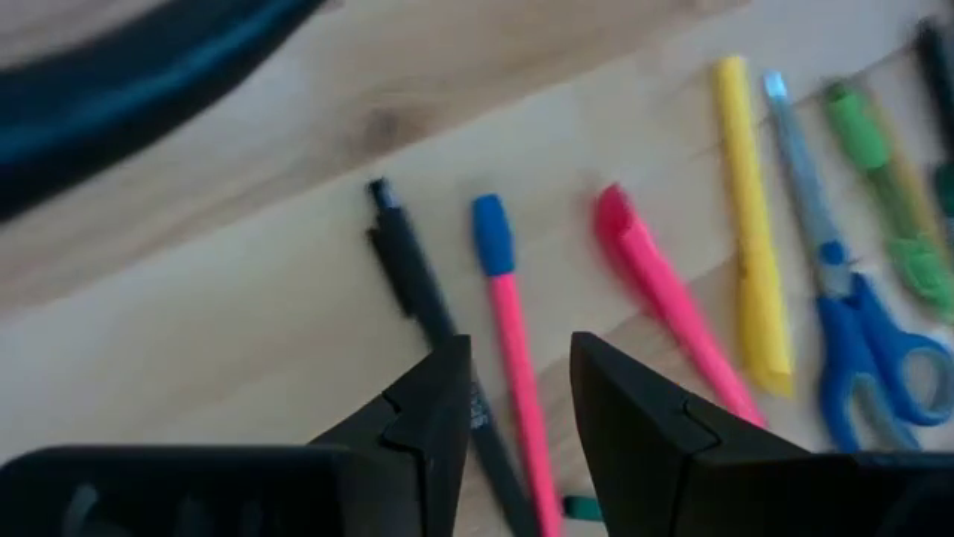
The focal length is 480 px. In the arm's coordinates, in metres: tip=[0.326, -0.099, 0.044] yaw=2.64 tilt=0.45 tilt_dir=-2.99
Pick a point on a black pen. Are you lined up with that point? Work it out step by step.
Black pen: at (410, 279)
Spot straight below the gripper: (453, 320)
Gap right in the picture ≈ -0.015 m
Gap up in the picture ≈ 0.015 m
Picture right, in the arm's axes = (cos(yaw), sin(yaw)) = (cos(2.64), sin(2.64)) = (-0.877, 0.481)
Picture up, in the arm's axes = (-sin(yaw), cos(yaw)) = (-0.481, -0.877)
Move = gap right × picture right + gap up × picture up = -0.015 × (-0.877, 0.481) + 0.015 × (-0.481, -0.877) = (0.006, -0.020) m
Goal = tip + move = (0.326, -0.099) + (0.006, -0.020) = (0.332, -0.119) m
Distance to move = √(0.006² + (-0.020)²) = 0.021 m
Lined up (within 0.02 m)? 0.021 ≥ 0.02, so no
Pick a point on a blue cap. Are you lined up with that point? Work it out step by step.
Blue cap: at (494, 237)
Spot straight below the gripper: (453, 320)
Gap right in the picture ≈ 0.011 m
Gap up in the picture ≈ 0.028 m
Picture right, in the arm's axes = (cos(yaw), sin(yaw)) = (cos(2.64), sin(2.64)) = (-0.877, 0.481)
Picture up, in the arm's axes = (-sin(yaw), cos(yaw)) = (-0.481, -0.877)
Move = gap right × picture right + gap up × picture up = 0.011 × (-0.877, 0.481) + 0.028 × (-0.481, -0.877) = (-0.023, -0.019) m
Goal = tip + move = (0.326, -0.099) + (-0.023, -0.019) = (0.303, -0.118) m
Distance to move = √((-0.023)² + (-0.019)²) = 0.030 m
Lined up (within 0.02 m)? 0.030 ≥ 0.02, so no
